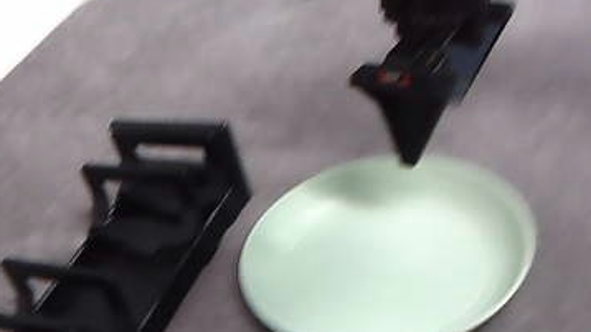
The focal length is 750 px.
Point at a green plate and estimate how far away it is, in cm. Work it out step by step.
Location: (380, 258)
Edge pixels: (239, 260), (533, 252)
Size in the image = √((533 - 239)² + (260 - 252)²) = 294 px
Physical size ≈ 20.1 cm
Depth = focal length · physical size / size in the image = 750 · 20.1 / 294 = 51.3 cm
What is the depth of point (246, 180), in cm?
64.1
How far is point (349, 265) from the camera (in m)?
0.553
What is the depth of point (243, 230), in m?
0.620
